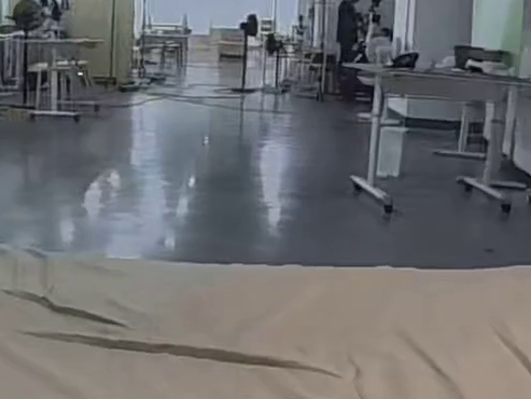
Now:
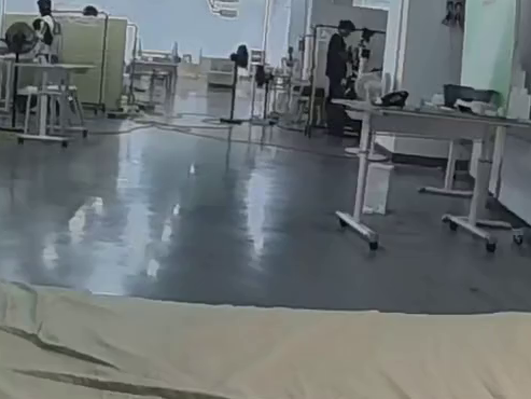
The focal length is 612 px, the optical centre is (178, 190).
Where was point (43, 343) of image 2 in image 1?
[54, 305]
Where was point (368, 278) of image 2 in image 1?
[384, 241]
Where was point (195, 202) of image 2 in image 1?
[210, 171]
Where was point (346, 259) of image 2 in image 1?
[361, 223]
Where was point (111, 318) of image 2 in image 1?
[122, 280]
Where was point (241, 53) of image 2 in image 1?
[251, 22]
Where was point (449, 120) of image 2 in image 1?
[461, 81]
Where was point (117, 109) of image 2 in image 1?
[129, 82]
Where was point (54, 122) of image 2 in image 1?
[65, 97]
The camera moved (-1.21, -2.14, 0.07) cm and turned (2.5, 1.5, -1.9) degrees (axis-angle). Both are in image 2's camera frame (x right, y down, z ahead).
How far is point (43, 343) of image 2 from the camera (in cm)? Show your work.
Match in image 1: (54, 305)
Lens distortion: too large to triangulate
Depth by eye ~ 81.2 cm
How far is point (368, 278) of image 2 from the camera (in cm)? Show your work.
Match in image 1: (384, 241)
Lens distortion: too large to triangulate
Depth by eye ~ 266.5 cm
